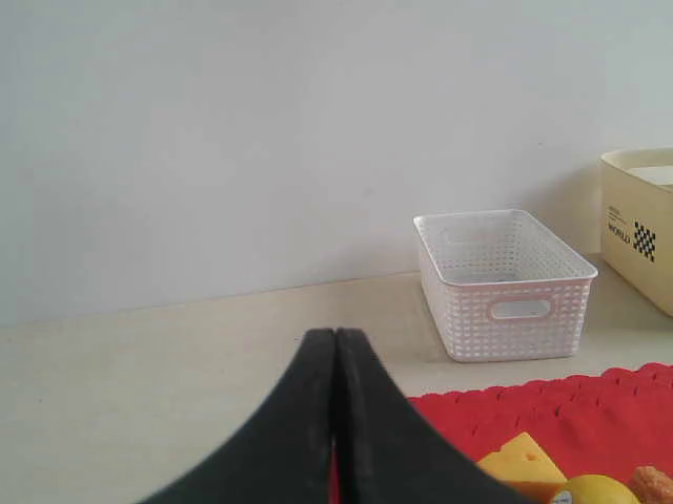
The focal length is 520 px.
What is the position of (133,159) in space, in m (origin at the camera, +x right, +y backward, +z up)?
(-0.244, -0.630, 0.084)

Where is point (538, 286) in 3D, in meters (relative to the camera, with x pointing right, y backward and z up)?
(0.193, -0.492, -0.054)

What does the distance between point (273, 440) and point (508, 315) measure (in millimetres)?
461

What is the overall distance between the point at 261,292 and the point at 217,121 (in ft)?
0.773

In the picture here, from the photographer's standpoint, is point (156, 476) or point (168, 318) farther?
point (168, 318)

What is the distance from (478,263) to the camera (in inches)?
27.20

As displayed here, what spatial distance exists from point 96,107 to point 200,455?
0.416m

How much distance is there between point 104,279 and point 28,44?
0.288 metres

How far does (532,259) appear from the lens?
64.0 centimetres

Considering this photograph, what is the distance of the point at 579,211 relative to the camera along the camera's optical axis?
0.731 m

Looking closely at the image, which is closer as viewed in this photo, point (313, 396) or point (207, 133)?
point (313, 396)

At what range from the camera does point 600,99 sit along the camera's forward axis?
2.211 ft

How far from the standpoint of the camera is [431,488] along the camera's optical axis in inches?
2.39

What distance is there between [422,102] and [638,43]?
280 millimetres

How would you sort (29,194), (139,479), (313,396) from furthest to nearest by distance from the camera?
(29,194), (139,479), (313,396)

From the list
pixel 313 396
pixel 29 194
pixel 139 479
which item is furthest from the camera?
pixel 29 194

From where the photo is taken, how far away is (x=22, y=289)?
0.661 meters

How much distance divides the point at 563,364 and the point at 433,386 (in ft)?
0.436

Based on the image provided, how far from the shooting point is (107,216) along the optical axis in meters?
0.649

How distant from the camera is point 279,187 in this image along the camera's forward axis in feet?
2.179

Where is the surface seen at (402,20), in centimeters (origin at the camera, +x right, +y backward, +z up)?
(7.9, -60.7, 24.3)

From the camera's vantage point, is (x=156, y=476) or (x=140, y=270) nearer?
(x=156, y=476)

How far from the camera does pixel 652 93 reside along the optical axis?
67.7cm
